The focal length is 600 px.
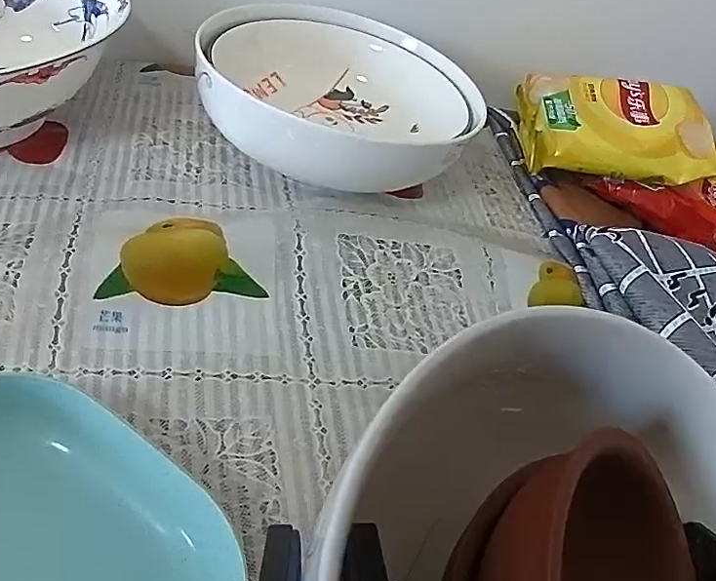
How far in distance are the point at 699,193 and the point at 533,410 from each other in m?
0.455

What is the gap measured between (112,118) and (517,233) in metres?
0.297

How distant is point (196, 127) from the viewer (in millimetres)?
399

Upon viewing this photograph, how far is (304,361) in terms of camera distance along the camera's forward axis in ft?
0.958

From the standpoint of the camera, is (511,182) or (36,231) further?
(511,182)

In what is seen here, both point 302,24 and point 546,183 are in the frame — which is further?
point 546,183

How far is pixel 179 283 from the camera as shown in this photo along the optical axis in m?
0.295

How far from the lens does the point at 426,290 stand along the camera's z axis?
0.353 m

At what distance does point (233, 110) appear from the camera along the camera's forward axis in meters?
0.327

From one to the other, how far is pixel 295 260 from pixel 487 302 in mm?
122

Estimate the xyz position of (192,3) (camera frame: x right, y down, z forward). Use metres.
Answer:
(-0.125, -0.234, 0.428)

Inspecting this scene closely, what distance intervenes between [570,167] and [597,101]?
0.219 feet

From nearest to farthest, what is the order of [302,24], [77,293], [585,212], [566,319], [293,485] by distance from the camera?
[566,319], [293,485], [77,293], [302,24], [585,212]

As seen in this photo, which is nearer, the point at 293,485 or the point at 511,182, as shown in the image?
the point at 293,485

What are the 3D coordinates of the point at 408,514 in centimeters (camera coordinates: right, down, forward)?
(1.1, 4.6, 11.9)

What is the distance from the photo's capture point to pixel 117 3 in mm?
339

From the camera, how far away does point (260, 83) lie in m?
0.423

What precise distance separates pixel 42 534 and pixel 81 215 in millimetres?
184

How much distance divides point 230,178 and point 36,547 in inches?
9.85

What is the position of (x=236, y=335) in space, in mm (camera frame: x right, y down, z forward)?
(-59, 22, 289)

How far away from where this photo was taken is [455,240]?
0.385 metres

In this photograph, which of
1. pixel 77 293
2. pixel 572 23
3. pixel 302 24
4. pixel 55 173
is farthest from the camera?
pixel 572 23

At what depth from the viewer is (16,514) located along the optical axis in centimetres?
18.5
